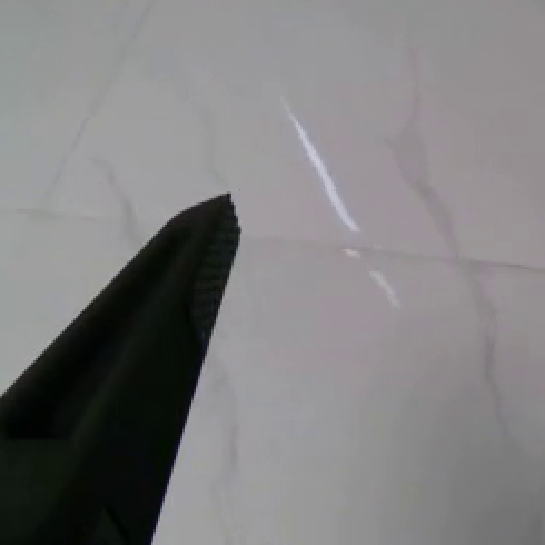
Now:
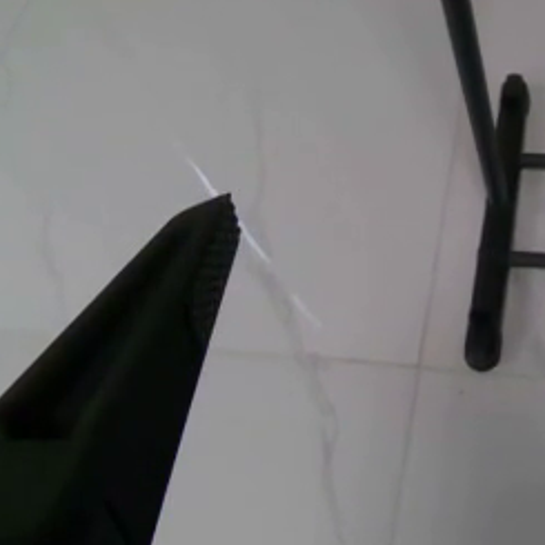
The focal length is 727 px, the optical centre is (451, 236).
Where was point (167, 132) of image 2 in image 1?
[324, 58]
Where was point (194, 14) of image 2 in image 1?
out of view
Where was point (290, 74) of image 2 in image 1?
[442, 9]
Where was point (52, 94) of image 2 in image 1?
[212, 22]
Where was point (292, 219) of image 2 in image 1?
[448, 138]
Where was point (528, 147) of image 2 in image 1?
out of view
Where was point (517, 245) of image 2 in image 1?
out of view
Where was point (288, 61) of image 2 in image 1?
out of view
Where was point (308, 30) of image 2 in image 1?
out of view
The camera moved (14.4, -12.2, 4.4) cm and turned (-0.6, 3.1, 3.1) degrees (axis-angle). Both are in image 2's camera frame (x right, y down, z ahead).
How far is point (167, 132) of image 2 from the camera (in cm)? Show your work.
In image 1: (324, 58)
Lens distortion: small
Corrected for the turn = (324, 58) rotated by (0.6, -3.1, -3.1) degrees = (273, 56)
Parallax in x = 273 - 167 = 106 px
Pixels from centre = 273 - 451 = -178 px
Depth = (focal length · move right - pixels from centre · move ahead) / parallax = (727 · 14.4 - (-178) · 4.4) / 106 = (10468.8 - (-783.2)) / 106 = 11252 / 106 = 106.2 cm
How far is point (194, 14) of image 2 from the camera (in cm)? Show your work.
In image 1: out of view, so can't triangulate
Depth ≈ 115.7 cm
